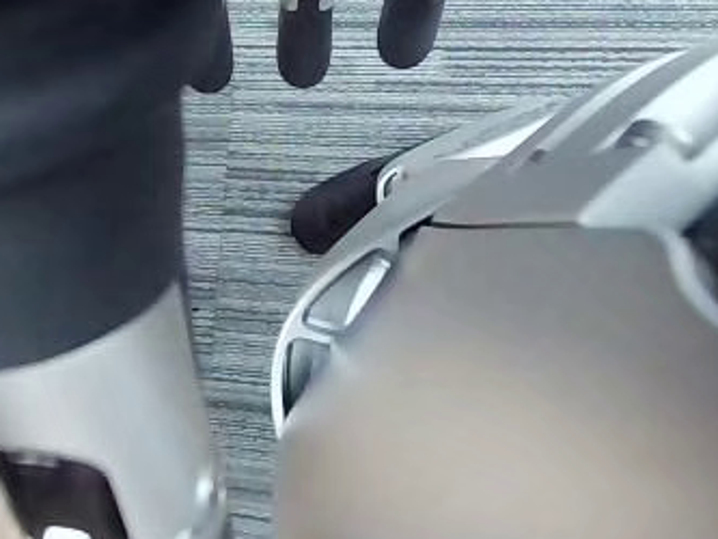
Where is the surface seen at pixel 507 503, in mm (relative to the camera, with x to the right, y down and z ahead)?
(20, 33, 103)

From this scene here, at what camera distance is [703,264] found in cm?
11.4

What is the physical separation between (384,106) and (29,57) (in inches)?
22.43

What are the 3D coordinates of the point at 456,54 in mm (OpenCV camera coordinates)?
(83, -191, 598)

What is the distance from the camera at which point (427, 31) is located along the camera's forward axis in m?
0.188

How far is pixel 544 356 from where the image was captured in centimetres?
11.1

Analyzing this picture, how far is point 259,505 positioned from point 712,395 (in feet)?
1.775

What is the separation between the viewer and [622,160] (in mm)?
127

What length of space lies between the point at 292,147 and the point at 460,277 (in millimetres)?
486

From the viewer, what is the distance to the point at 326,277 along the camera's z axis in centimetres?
20.3

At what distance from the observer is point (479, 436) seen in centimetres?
11.0

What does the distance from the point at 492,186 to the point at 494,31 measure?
19.83 inches

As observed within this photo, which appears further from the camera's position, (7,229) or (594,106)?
(594,106)

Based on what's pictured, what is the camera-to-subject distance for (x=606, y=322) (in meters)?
0.110

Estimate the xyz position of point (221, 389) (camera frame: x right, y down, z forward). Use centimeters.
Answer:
(-12.6, 10.9, 58.9)

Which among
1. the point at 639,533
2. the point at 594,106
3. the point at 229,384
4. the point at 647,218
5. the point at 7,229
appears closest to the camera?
the point at 7,229

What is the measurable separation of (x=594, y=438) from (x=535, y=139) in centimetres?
7.1

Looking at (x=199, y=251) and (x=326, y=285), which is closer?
(x=326, y=285)

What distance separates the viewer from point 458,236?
13.3 centimetres

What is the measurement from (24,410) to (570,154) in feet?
0.370

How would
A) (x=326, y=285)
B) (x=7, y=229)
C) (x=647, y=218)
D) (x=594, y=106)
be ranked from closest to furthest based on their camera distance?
(x=7, y=229) < (x=647, y=218) < (x=594, y=106) < (x=326, y=285)

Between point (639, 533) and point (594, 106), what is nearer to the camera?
point (639, 533)

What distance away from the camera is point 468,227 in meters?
0.135
